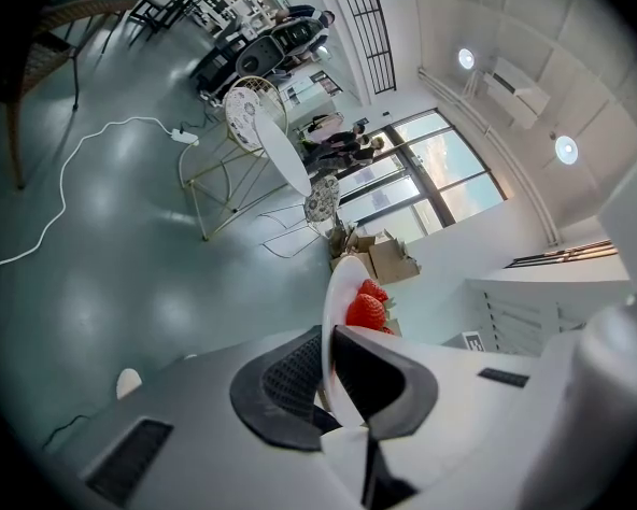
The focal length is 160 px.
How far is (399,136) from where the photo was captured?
3.629 m

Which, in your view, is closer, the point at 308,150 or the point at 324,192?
the point at 324,192

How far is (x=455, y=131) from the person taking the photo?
2949mm

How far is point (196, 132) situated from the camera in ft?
3.102

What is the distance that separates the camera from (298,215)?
7.545ft

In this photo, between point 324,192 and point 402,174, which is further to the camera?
point 402,174

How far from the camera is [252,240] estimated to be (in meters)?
1.281

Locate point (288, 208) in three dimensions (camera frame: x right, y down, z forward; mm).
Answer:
(-397, -620, 2095)

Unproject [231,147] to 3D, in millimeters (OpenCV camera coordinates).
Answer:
(-864, -1037, 1316)

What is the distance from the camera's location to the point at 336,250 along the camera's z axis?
9.863 ft

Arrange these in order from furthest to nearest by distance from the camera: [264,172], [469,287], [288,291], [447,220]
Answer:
[447,220] > [469,287] > [264,172] > [288,291]

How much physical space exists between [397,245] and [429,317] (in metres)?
1.636

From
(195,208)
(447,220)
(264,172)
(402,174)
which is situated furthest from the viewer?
(402,174)

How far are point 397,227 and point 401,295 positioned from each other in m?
1.623

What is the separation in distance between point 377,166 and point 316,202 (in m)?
3.672

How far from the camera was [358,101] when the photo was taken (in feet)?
12.331

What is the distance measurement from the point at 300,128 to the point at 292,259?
451.7 cm

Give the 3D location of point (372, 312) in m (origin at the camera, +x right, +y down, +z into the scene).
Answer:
(0.048, 0.052, 0.137)

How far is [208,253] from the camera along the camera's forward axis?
2.877 feet

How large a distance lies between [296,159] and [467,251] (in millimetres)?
3640

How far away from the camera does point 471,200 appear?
282.6 cm

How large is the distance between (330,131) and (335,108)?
3.805ft

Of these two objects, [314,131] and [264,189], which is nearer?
[264,189]
